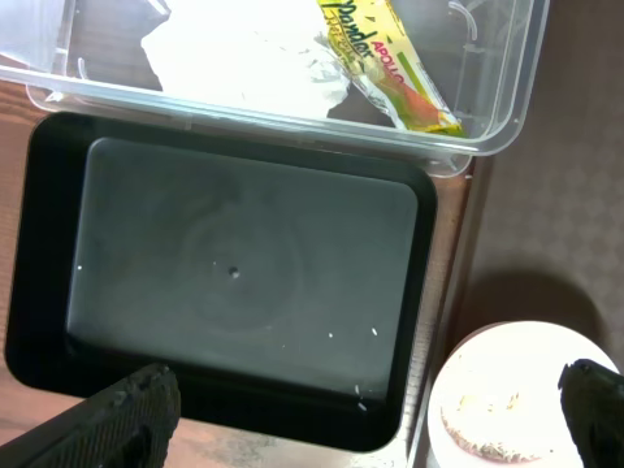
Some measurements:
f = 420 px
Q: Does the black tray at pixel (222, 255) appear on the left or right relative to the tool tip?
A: Left.
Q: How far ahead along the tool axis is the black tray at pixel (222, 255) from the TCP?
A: 201 mm.
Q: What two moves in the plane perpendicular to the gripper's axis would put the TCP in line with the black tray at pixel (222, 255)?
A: 104 mm left, then 78 mm down.
